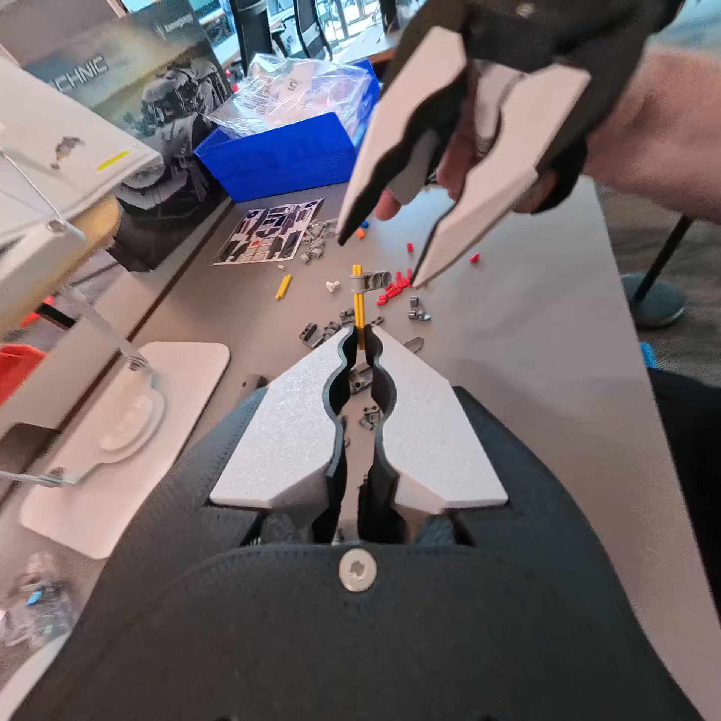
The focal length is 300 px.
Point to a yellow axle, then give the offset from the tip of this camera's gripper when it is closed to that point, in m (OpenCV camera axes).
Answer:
(358, 308), offset (-0.001, -0.008, -0.013)

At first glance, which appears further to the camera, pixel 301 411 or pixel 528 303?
pixel 528 303

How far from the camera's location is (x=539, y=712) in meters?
0.037

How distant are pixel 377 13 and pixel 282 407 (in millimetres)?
2203

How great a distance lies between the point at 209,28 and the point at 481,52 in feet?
20.388

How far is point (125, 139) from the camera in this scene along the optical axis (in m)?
0.297

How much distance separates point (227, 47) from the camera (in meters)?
2.743

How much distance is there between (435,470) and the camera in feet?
0.228

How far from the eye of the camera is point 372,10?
3.662m

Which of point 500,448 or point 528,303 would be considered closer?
point 500,448

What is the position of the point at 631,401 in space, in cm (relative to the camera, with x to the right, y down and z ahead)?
(18.9, 2.9, 21.1)

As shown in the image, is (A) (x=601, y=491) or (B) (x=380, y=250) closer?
(A) (x=601, y=491)

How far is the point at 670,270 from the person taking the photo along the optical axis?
107.8 centimetres

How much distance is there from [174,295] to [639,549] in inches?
22.84

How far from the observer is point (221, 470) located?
2.74 inches

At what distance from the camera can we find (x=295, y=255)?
438 mm

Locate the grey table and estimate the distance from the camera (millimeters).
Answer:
(526, 351), 254 millimeters

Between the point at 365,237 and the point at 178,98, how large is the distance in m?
0.443

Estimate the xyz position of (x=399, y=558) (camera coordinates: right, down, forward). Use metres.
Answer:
(0.007, 0.033, 0.051)

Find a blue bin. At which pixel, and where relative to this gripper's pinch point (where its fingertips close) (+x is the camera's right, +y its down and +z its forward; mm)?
(280, 156), offset (-132, -321, 347)

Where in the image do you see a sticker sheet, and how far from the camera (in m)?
(269, 234), 0.493 m
